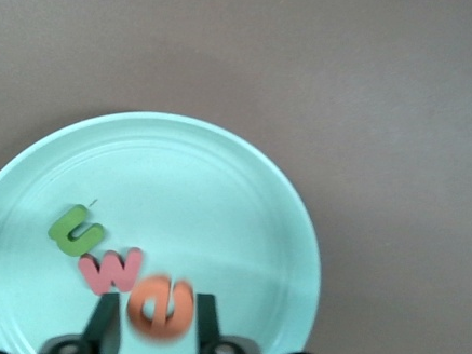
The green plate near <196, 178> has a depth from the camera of 24 cm.
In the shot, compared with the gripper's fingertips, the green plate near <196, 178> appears higher.
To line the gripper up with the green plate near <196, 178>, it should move 2 cm to the right and 4 cm up.
